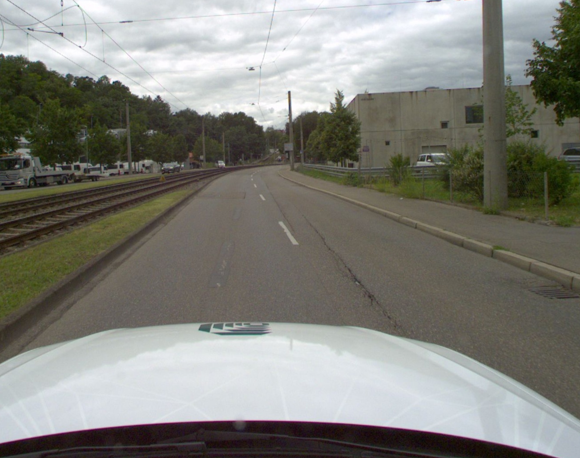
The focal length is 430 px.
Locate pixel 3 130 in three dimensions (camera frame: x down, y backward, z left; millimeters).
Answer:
(-7908, -32297, 23980)

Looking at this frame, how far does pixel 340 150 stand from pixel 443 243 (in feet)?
92.8

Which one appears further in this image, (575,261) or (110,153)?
(110,153)

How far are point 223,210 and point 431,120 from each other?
3373cm

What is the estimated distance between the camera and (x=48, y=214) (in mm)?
12169

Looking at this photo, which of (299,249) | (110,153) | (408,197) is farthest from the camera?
(110,153)

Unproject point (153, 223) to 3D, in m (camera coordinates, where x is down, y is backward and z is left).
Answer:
(-0.11, -9.70, 3.18)

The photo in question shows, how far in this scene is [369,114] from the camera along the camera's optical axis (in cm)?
4190

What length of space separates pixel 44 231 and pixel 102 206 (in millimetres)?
6616

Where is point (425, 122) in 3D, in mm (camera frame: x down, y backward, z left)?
(-10105, -41956, -12534)

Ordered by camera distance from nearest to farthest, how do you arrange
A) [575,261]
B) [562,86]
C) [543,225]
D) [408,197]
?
[575,261] → [543,225] → [562,86] → [408,197]

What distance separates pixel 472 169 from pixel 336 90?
24255 mm

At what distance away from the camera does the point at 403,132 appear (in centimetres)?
4214

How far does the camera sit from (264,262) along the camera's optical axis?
269 inches

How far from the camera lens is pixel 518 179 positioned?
15.8 metres

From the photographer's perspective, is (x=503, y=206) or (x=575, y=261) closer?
(x=575, y=261)

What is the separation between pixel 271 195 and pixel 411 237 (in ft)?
35.6

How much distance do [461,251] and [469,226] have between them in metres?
2.04

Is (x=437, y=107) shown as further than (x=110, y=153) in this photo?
No

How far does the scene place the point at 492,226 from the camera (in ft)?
31.8

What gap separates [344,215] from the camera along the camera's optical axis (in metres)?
12.6

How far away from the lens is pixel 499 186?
13089mm

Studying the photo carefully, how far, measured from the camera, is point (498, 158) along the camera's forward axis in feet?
42.6
